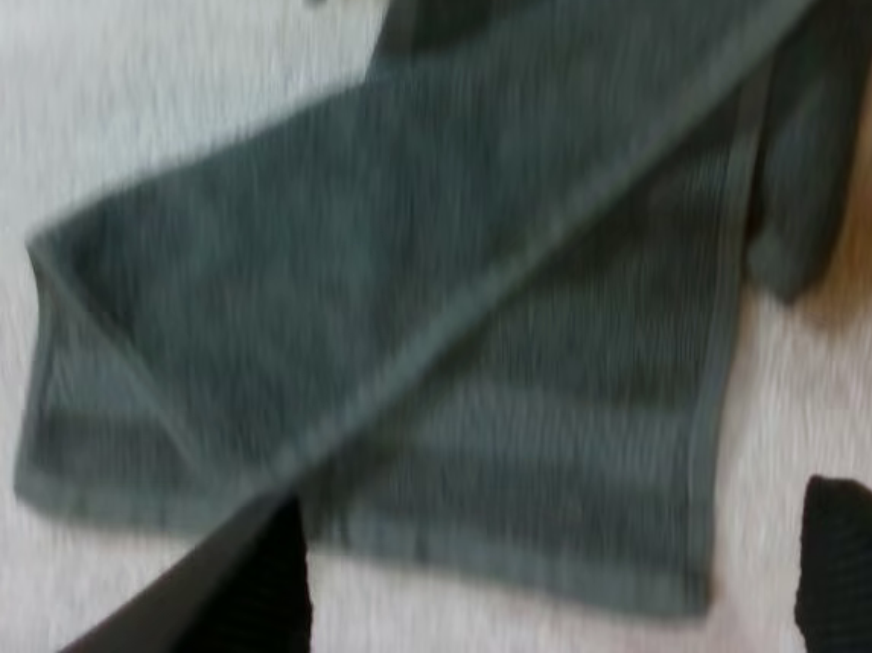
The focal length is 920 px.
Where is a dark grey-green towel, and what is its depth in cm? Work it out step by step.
Location: (434, 306)
Edges: (171, 172), (812, 279)
Apparent size = sqrt((812 - 171)^2 + (279 - 172)^2) = 650 px
True size ≈ 24.6 cm
Distance = focal length * true size / apparent size = 920 * 24.6 / 650 = 34.8 cm
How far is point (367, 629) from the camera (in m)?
0.337
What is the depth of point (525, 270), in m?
0.326
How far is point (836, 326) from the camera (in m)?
0.299
